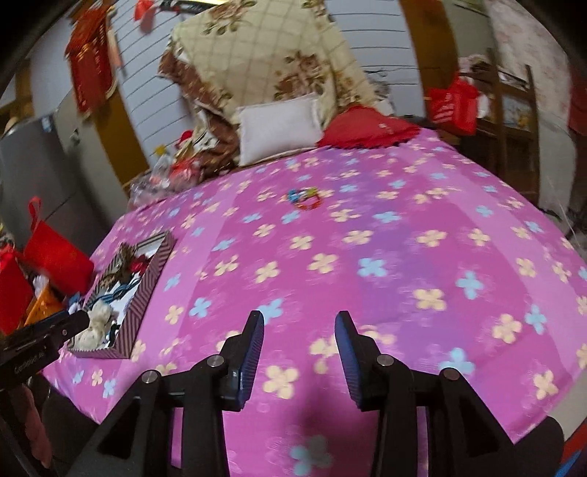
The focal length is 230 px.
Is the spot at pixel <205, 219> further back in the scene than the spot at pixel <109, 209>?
No.
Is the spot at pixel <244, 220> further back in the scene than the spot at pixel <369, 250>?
Yes.
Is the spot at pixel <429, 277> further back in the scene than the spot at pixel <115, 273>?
No.
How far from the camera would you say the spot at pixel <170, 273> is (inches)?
The depth is 15.9 inches.
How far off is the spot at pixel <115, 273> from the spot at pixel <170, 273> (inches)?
Roughly 8.3 inches.
